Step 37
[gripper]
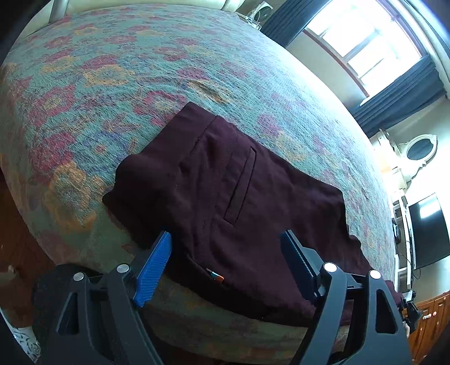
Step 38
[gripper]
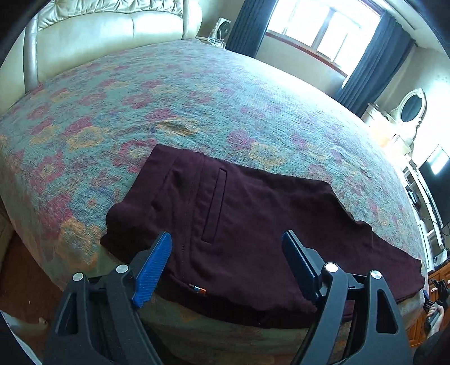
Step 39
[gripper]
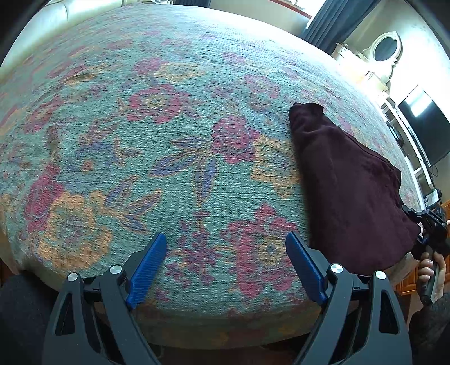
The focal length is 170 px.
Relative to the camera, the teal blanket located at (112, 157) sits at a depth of 128 mm.
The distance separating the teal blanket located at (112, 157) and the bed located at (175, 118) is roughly 78 mm.
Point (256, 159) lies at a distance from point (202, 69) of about 194 mm.
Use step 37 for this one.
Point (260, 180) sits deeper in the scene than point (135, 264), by 132 mm.
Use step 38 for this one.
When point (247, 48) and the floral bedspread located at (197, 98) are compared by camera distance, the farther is point (247, 48).
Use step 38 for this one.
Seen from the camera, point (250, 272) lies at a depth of 172 mm.
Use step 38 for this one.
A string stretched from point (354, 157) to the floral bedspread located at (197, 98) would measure 596 mm.
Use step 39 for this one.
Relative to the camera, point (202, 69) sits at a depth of 237 mm.
